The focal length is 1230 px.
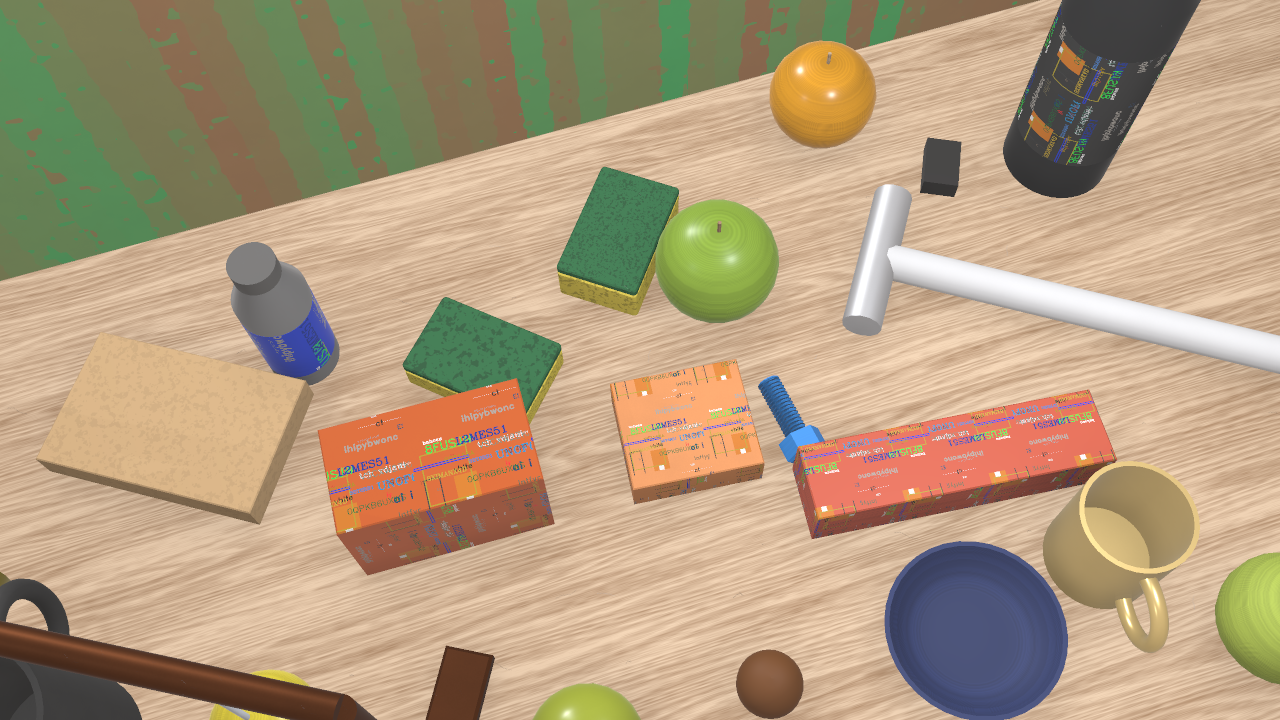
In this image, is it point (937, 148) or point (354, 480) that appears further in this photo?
point (937, 148)

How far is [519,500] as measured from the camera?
74.2 centimetres

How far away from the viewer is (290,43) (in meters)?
1.054

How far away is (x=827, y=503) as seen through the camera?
2.486ft

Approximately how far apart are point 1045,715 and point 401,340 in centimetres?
48.3

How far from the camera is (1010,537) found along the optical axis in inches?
31.00

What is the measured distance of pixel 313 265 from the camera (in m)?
0.886

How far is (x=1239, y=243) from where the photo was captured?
0.880m

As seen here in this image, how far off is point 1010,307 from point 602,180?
0.296 meters

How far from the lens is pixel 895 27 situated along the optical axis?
4.266 feet

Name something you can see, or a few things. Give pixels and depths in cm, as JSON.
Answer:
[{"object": "mug", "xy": [1132, 533], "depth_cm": 78.3}]

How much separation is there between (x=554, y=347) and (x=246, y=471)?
21.4 centimetres

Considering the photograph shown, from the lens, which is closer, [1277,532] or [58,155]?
[1277,532]

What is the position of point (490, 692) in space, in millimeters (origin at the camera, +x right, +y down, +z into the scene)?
(-91, 202, 750)

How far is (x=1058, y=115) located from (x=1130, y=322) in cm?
14.7

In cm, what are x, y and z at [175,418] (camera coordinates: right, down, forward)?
(-30.5, 3.8, 80.9)

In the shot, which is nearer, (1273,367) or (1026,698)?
(1026,698)

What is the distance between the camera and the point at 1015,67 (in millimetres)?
953
